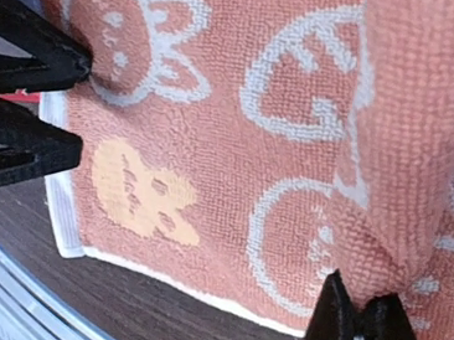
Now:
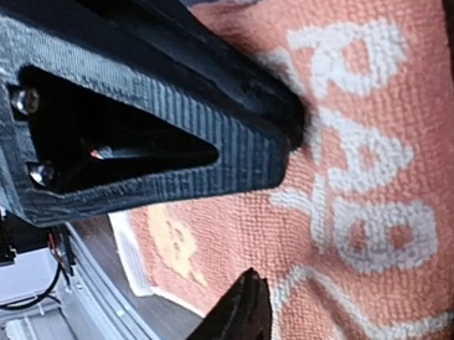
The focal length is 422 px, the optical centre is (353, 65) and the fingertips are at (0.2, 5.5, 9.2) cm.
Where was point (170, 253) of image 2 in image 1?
[121, 207]
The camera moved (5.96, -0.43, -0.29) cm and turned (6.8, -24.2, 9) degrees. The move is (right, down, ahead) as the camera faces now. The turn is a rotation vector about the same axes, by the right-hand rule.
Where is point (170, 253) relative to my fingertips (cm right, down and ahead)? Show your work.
Match in image 1: (121, 207)
Lens distortion: large, but it mostly cancels out here
With the camera's turn undone = (121, 207) rotated by (-6.8, 24.2, -9) degrees = (339, 265)
Shift in x = 339 - 170 = 169 px
Pixels from centre = 339 - 353 = -14 px
Depth = (focal length * move right - pixels from centre * move ahead) / shift = (422 * 5.96 - (-14) * (-0.29)) / 169 = (2515.12 - 4.06) / 169 = 2511.06 / 169 = 14.9 cm
Right of the camera ≈ -7.5 cm
Down from the camera ≈ 7.7 cm
Offset = (right, down, depth) - fingertips = (-7.5, 7.7, 14.9) - (0.2, 5.5, 9.2) = (-7.7, 2.2, 5.7) cm
If I closed now, would that point be between the fingertips? no
